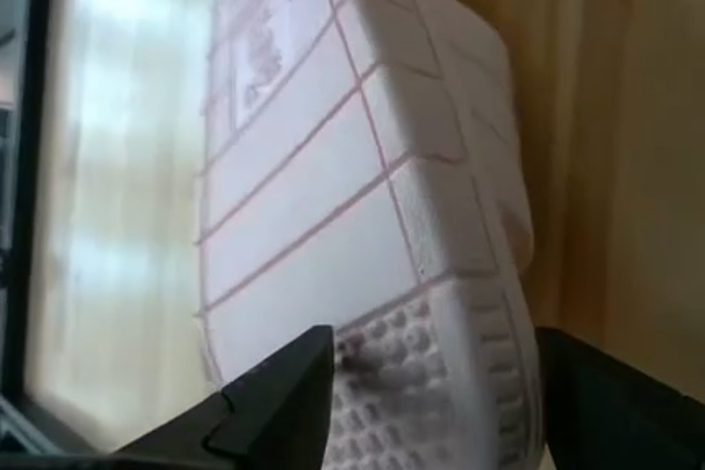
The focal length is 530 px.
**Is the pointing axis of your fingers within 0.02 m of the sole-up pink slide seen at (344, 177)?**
no

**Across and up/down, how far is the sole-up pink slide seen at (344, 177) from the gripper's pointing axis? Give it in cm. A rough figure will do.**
2 left, 3 up

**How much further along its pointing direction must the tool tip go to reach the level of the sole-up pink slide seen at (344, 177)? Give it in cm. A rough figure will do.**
2

